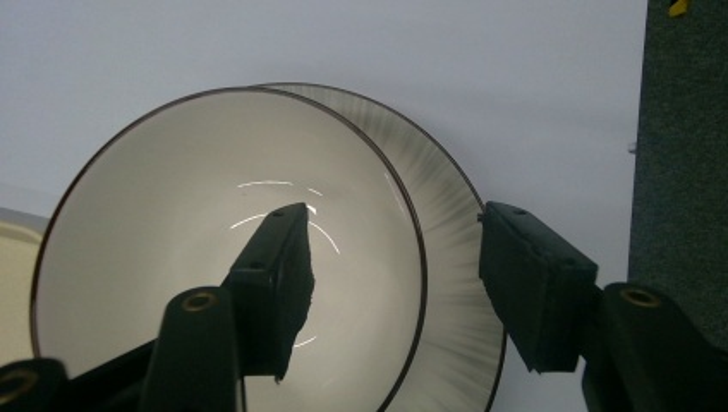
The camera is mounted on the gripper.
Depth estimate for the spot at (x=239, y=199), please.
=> The depth is 17.1cm.
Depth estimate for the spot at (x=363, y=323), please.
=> The depth is 16.4cm.
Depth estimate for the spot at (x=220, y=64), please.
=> The depth is 20.2cm.
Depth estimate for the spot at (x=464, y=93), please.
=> The depth is 18.6cm.
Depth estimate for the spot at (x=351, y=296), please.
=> The depth is 16.8cm.
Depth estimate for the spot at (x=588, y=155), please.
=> The depth is 17.5cm.
